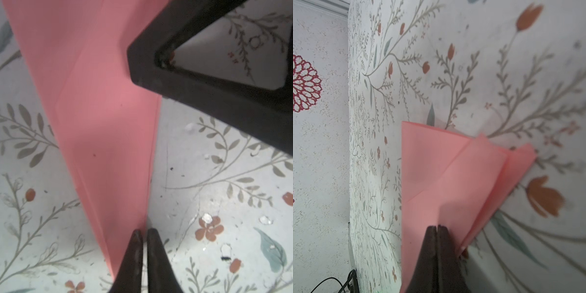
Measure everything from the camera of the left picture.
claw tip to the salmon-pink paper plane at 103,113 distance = 70 mm
